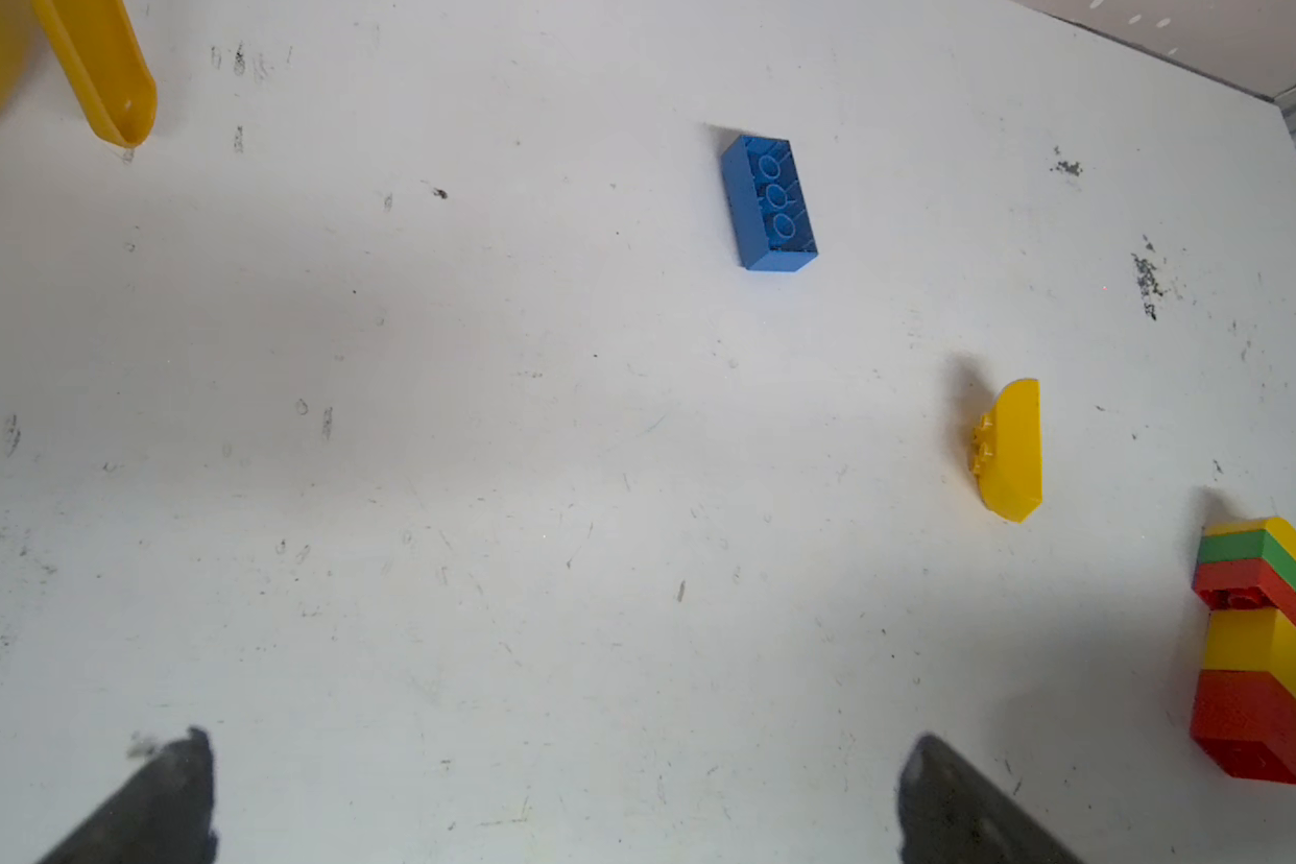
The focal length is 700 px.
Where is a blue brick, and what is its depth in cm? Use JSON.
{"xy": [761, 180], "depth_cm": 36.2}
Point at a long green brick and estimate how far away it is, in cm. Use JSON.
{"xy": [1248, 545], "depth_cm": 40.1}
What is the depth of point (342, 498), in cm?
26.0
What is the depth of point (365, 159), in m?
0.306
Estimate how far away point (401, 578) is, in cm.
25.8
